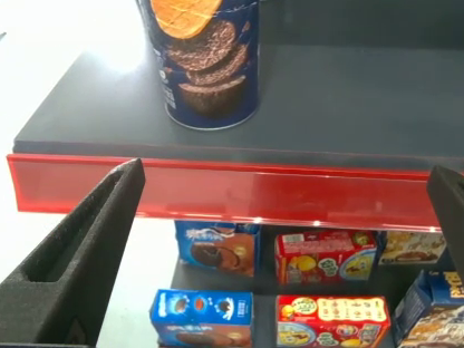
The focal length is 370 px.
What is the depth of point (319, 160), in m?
0.225
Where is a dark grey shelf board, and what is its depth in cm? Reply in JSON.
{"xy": [416, 79], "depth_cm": 27.7}
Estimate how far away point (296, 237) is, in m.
0.540
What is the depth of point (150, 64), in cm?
30.2
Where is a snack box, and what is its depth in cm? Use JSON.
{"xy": [321, 320], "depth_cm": 47.2}
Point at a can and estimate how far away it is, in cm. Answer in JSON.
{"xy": [201, 23], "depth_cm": 19.3}
